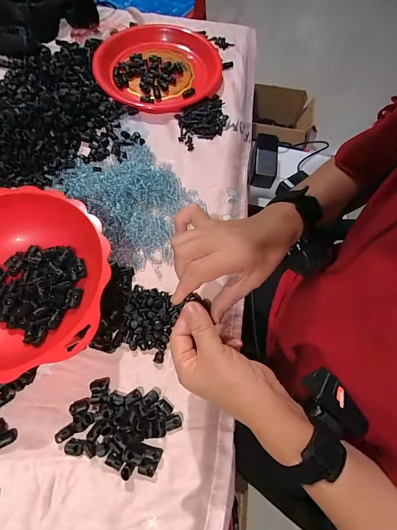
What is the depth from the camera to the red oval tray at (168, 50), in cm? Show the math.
Edges: (92, 69), (223, 69)
Physical size across the view ~ 28.0 cm
Size in pixels = 223 - 92 = 131 px
Focal length ~ 300 px
Distance = focal length * physical size / size in pixels = 300 * 28.0 / 131 = 64.1 cm
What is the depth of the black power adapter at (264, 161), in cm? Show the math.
Edges: (268, 134), (261, 188)
Physical size across the view ~ 13.5 cm
Size in pixels = sqrt((268 - 261)**2 + (188 - 134)**2) = 54 px
Distance = focal length * physical size / size in pixels = 300 * 13.5 / 54 = 75.0 cm
